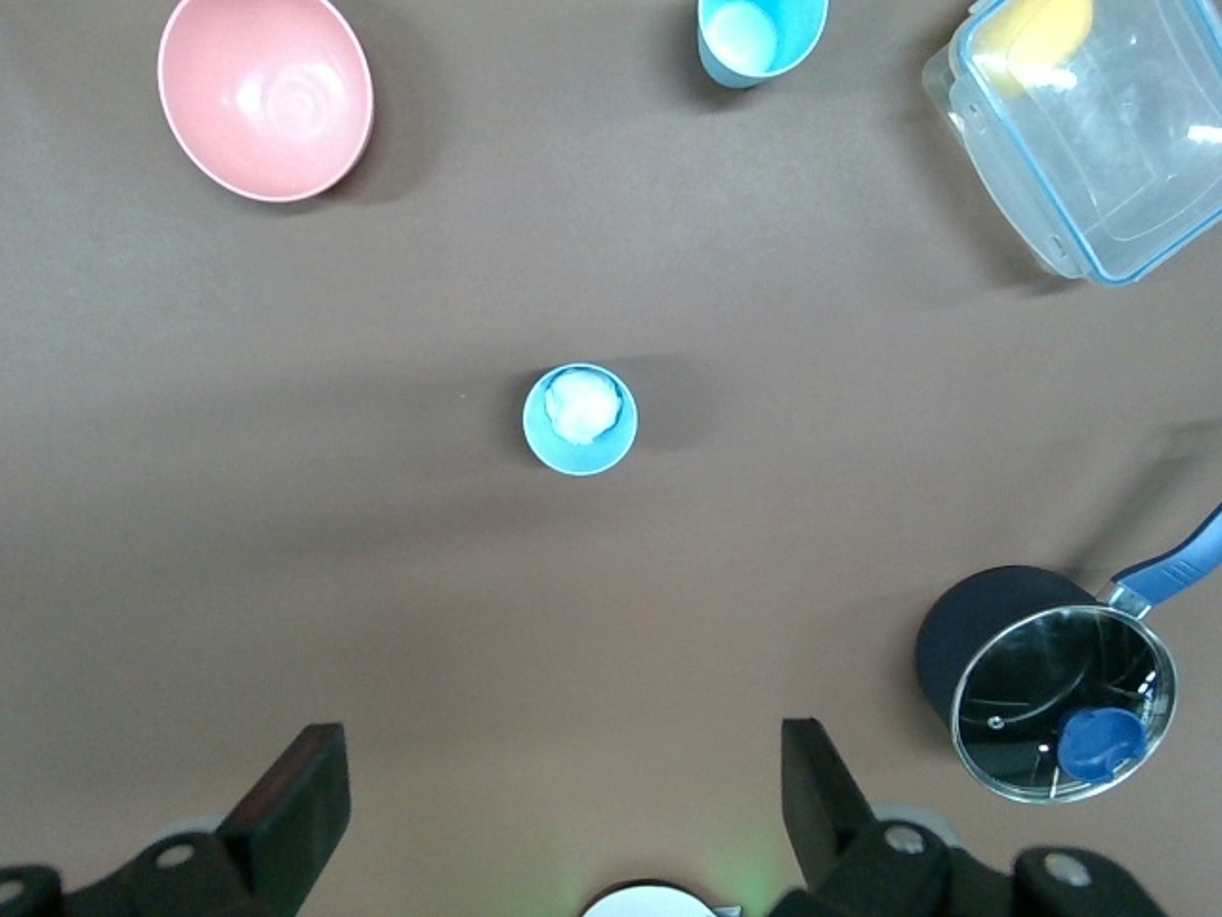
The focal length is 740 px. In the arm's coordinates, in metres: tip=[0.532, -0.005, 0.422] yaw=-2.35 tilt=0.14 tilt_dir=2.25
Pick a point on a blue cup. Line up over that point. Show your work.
Blue cup: at (575, 459)
Where the gripper would land: (604, 402)
Gap right in the picture ≈ -0.022 m
Gap up in the picture ≈ -0.040 m
Picture right, in the arm's axes = (cos(yaw), sin(yaw)) = (cos(-2.35), sin(-2.35)) = (-0.703, -0.711)
Picture up, in the arm's axes = (-sin(yaw), cos(yaw)) = (0.711, -0.703)
Move = gap right · picture right + gap up · picture up = -0.022 · (-0.703, -0.711) + (-0.040) · (0.711, -0.703) = (-0.013, 0.044) m
Target = tip + move = (0.532, -0.005) + (-0.013, 0.044) = (0.519, 0.039) m
Length of the move = √((-0.013)² + 0.044²) = 0.046 m
Lined up before moving (within 0.02 m)? 0.046 ≥ 0.02, so no
